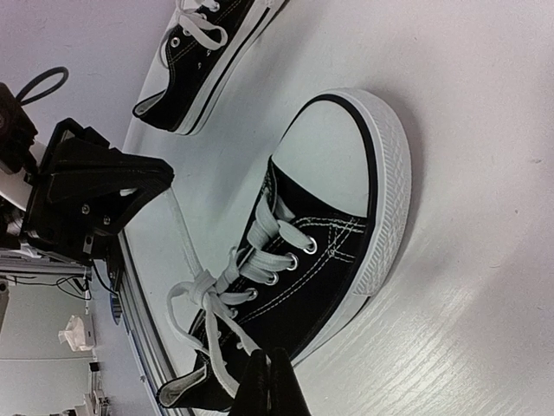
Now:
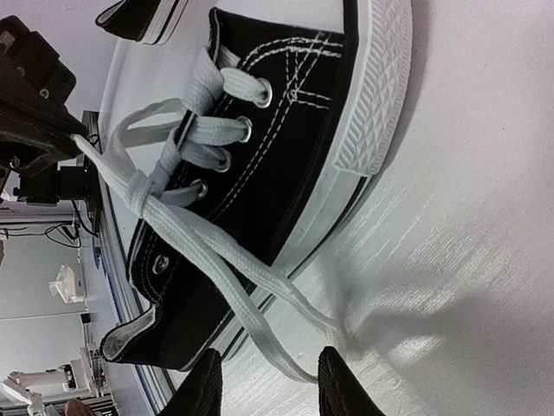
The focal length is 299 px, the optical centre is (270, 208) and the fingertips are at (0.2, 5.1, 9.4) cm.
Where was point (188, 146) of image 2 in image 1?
[246, 267]
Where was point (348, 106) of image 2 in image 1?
[364, 261]
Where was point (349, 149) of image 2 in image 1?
[362, 285]
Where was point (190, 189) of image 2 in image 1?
[244, 294]
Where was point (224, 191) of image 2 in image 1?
[270, 297]
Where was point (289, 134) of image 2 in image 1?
[326, 273]
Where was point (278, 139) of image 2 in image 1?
[318, 275]
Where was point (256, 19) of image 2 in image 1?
[310, 193]
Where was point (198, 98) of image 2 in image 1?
[258, 238]
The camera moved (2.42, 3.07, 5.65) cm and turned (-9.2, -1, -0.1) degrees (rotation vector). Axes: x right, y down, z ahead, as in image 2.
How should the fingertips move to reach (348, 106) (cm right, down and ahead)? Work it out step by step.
Match in image 1: (364, 261)
Lens distortion: too large to triangulate
Estimated depth ≈ 7.6 cm
Right of the camera ≈ 2.1 cm
Down from the camera ≈ -2.8 cm
From the fingertips = (right, down, depth) - fingertips = (2.1, -2.8, 7.6) - (0.2, 5.1, 9.4) = (1.9, -7.9, -1.8) cm
Is that point where the fingertips would close? no
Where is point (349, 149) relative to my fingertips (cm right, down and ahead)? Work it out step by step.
Match in image 1: (362, 285)
Lens distortion: too large to triangulate
Estimated depth ≈ 8.1 cm
Right of the camera = (x - centre x) · depth / focal length = (349 - 270) · 8.1 / 299 = 2.1 cm
Down from the camera = (y - centre y) · depth / focal length = (149 - 208) · 8.1 / 299 = -1.6 cm
From the fingertips = (right, down, depth) - fingertips = (2.1, -1.6, 8.1) - (0.2, 5.1, 9.4) = (1.9, -6.7, -1.3) cm
Is that point where the fingertips would close? no
